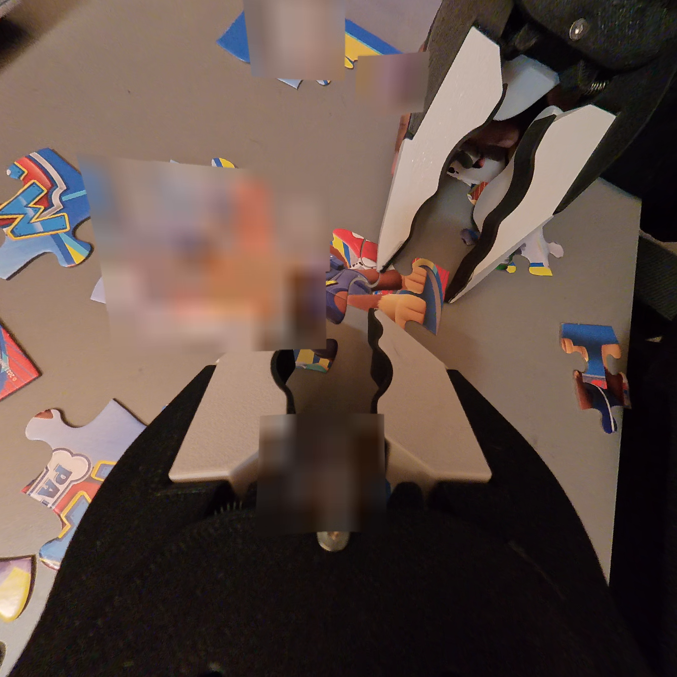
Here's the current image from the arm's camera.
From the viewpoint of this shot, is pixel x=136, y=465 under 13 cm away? Yes
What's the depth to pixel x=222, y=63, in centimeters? 18.2
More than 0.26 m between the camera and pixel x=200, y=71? No
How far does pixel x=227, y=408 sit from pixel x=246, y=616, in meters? 0.047
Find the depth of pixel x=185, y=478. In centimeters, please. 6.2
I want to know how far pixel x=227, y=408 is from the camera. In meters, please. 0.079
